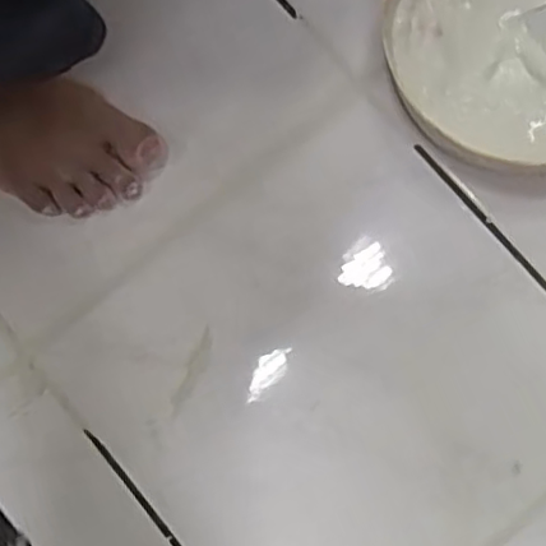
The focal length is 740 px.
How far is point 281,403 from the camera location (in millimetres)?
506

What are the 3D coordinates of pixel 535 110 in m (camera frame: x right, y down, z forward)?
(0.183, -0.114, 0.505)

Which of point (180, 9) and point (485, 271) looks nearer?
point (485, 271)

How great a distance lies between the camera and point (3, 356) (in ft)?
1.78

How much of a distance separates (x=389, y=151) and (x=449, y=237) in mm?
75

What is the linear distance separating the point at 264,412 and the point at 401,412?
9.3cm

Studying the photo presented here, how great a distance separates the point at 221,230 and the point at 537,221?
0.728 feet

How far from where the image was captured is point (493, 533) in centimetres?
46.7

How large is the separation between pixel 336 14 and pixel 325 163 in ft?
0.40

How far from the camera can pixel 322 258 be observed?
52.4 cm

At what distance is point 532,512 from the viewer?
464mm

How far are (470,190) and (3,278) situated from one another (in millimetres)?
337

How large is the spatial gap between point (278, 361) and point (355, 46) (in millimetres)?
238

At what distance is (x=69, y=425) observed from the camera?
0.53m

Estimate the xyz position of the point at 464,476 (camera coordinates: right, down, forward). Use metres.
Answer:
(0.127, 0.135, 0.478)

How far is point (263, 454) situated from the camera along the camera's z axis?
0.50 meters

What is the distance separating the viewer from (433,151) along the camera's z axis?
52.2 cm

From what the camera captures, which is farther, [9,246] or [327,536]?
[9,246]

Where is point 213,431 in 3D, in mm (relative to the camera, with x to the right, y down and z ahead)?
(-39, 108, 509)

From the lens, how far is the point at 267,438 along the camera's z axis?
504mm

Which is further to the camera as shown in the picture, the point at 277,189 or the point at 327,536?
the point at 277,189
